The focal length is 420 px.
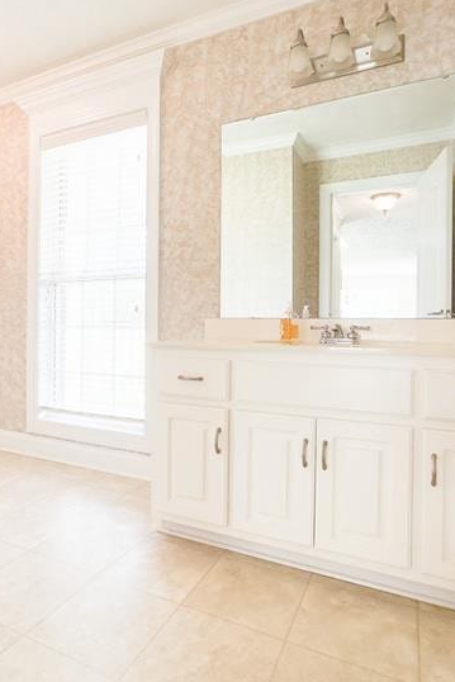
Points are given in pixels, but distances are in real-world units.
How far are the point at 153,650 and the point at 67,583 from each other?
0.48m

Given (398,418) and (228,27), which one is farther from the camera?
(228,27)

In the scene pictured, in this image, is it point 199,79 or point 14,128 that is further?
point 14,128

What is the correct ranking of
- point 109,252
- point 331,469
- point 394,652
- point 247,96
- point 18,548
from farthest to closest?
point 109,252 > point 247,96 > point 18,548 > point 331,469 > point 394,652

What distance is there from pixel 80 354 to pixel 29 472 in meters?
0.78

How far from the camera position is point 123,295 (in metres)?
2.63

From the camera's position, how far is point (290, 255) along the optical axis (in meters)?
2.09

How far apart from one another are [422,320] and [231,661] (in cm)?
144

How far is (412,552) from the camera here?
4.65 feet

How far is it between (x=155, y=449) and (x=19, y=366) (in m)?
1.68

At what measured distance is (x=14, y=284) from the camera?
3.05 metres

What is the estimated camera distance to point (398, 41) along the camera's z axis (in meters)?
1.81

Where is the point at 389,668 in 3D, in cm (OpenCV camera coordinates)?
(44, 89, 120)

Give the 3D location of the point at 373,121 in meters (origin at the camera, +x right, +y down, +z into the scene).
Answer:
(0.68, -1.02, 1.90)

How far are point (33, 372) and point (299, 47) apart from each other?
2543 millimetres

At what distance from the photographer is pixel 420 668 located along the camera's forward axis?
3.93 feet

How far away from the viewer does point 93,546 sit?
1.81 m

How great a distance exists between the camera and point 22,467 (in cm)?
276

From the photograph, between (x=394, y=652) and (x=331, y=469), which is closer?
(x=394, y=652)

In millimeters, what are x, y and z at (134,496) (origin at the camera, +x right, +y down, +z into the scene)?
(-498, 831, 2326)

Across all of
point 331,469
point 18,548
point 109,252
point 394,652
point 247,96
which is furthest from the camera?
point 109,252

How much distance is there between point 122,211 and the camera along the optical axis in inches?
101

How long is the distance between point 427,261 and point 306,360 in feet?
2.61
